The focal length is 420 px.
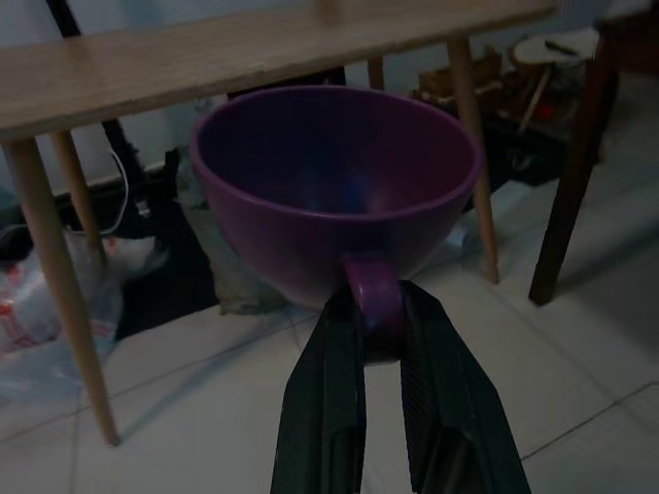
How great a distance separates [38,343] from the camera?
1023 millimetres

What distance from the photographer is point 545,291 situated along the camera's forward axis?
1028 millimetres

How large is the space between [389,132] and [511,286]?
1.082 meters

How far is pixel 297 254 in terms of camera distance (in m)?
0.101

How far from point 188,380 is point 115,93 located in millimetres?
677

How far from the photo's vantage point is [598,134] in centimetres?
79.5

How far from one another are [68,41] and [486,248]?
1.136m

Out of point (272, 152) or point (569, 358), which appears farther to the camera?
point (569, 358)

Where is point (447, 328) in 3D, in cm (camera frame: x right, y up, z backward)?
(2.3, -1.8, -8.3)

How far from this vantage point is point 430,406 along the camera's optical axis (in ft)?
0.224

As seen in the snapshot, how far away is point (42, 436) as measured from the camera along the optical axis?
3.045 ft

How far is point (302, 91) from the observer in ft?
0.519

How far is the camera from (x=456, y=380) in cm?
7.2

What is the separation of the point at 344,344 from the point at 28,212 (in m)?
0.771

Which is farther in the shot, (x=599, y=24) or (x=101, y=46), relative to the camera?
(x=101, y=46)

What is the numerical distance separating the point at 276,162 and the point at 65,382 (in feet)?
3.653

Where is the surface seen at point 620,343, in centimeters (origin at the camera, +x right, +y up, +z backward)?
(65.6, -23.5, -95.1)

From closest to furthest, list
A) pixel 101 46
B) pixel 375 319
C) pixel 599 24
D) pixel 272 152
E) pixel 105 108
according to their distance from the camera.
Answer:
pixel 375 319, pixel 272 152, pixel 105 108, pixel 599 24, pixel 101 46

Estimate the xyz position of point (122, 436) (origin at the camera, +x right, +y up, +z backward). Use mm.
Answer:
(-457, -429, -908)

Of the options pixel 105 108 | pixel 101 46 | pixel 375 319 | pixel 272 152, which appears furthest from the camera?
pixel 101 46

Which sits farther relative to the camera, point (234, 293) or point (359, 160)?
point (234, 293)

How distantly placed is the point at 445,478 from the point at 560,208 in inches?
37.75

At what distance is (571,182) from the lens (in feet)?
2.795
